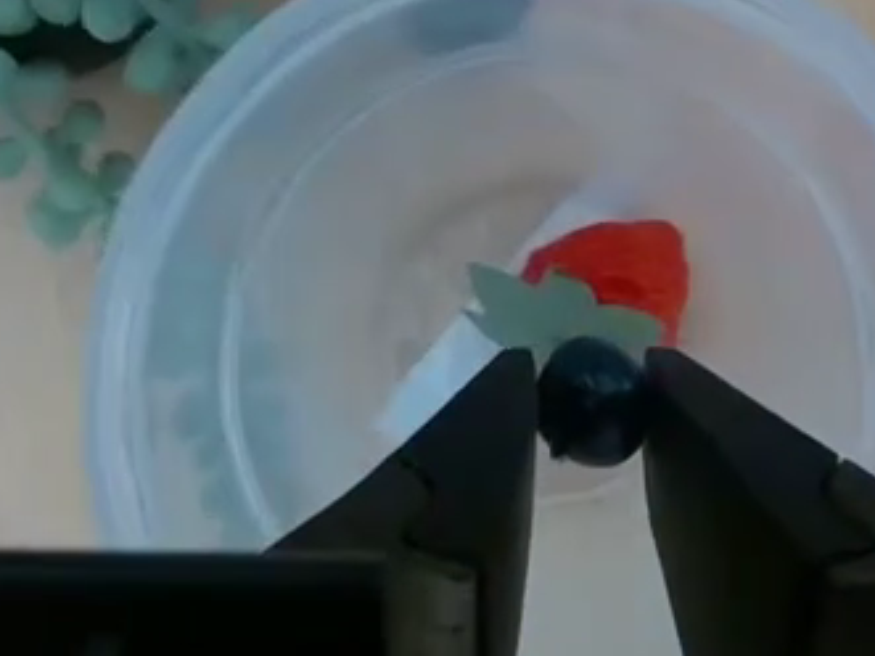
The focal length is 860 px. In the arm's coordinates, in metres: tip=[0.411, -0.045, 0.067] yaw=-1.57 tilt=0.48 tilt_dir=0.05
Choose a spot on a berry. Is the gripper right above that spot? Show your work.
Berry: pixel (593, 403)
Spot straight below the gripper: (595, 390)
Error right in the picture ≈ -0.001 m
Error up in the picture ≈ -0.001 m
Picture right, in the arm's axes = (cos(yaw), sin(yaw)) = (cos(-1.57), sin(-1.57)) = (0.001, -1.000)
Picture up, in the arm's axes = (-sin(yaw), cos(yaw)) = (1.000, 0.001)
Move = error right * picture right + error up * picture up = -0.001 * (0.001, -1.000) + (-0.001) * (1.000, 0.001) = (-0.001, 0.001) m
New position = tip + move = (0.411, -0.045) + (-0.001, 0.001) = (0.410, -0.044) m
Distance to move = sqrt((-0.001)^2 + 0.001^2) = 0.001 m
Lined up (within 0.02 m)? 0.001 < 0.02, so yes
